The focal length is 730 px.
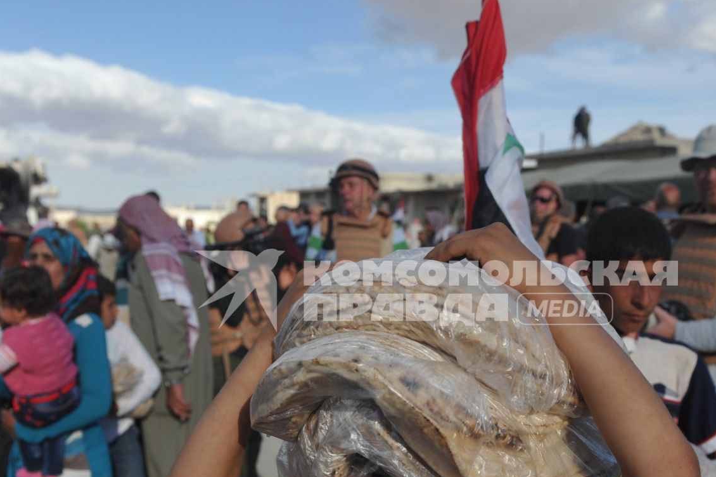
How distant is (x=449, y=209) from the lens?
22.9 m

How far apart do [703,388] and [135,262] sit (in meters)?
3.60

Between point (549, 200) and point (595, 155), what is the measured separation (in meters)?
15.5

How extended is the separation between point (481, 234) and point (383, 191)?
25.2 m

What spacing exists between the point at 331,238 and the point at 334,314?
590 cm

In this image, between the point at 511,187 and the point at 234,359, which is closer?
the point at 511,187

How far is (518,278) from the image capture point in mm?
1150

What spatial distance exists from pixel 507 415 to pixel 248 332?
429 cm

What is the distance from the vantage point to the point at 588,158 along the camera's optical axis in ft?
68.5

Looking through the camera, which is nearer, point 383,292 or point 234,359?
point 383,292

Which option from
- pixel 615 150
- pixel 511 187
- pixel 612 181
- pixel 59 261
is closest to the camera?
pixel 511 187

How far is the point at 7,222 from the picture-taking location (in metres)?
26.5

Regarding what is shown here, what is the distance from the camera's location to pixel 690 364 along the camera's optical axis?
2.32 meters

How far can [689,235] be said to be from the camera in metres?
3.61

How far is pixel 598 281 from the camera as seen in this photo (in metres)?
2.42

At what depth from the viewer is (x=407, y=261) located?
117 centimetres

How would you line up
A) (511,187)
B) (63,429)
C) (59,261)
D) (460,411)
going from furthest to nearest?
(59,261), (63,429), (511,187), (460,411)

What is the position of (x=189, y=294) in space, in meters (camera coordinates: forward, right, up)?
(4.73, -1.05, -0.36)

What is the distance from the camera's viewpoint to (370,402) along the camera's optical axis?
1098 mm

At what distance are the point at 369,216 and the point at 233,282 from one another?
1.88 m

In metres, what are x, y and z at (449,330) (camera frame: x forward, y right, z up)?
(1.03, 0.13, -0.13)

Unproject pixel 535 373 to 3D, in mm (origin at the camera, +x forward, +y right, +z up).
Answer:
(1058, 264, -201)

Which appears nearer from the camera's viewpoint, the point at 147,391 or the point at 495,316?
the point at 495,316
